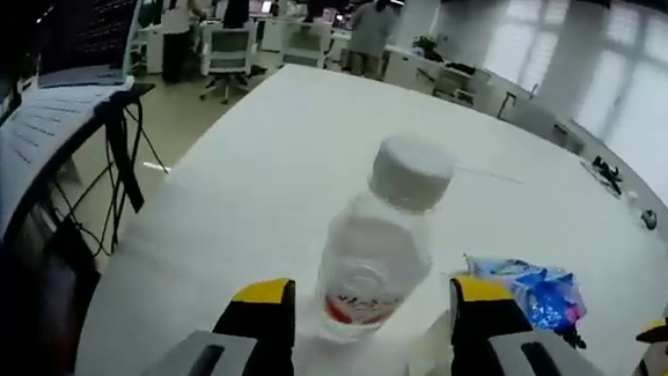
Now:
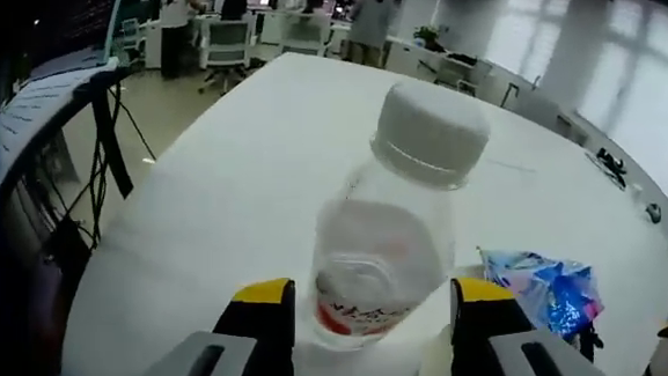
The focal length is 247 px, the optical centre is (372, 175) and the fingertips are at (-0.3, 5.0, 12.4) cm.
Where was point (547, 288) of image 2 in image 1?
[525, 292]
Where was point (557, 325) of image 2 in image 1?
[537, 326]
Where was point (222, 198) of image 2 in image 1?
[233, 207]
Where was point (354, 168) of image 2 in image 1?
[355, 195]
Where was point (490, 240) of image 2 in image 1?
[479, 247]
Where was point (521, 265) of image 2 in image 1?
[506, 271]
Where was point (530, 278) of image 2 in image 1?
[512, 283]
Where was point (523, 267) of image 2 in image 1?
[508, 273]
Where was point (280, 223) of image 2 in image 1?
[286, 229]
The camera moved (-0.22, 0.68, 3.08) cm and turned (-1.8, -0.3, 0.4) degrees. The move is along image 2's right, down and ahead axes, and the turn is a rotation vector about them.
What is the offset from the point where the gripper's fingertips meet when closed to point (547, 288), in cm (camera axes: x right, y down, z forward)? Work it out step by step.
In image 1: (525, 292)
Lens distortion: too large to triangulate
Depth by eye ≈ 16.2 cm
Right of the camera ≈ 15.5 cm
Down from the camera ≈ 10.1 cm
From the fingertips = (right, down, depth) - fingertips = (15.5, 10.1, 16.2) - (-0.3, 5.0, 12.4) = (15.8, 5.1, 3.8) cm
Between the fingers? no
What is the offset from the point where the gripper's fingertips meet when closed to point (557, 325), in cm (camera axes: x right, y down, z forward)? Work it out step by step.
In image 1: (537, 326)
Lens distortion: too large to triangulate
Depth by eye ≈ 15.4 cm
Right of the camera ≈ 17.9 cm
Down from the camera ≈ 14.6 cm
From the fingertips = (right, down, depth) - fingertips = (17.9, 14.6, 15.4) - (-0.3, 5.0, 12.4) = (18.2, 9.6, 3.0) cm
Between the fingers? no
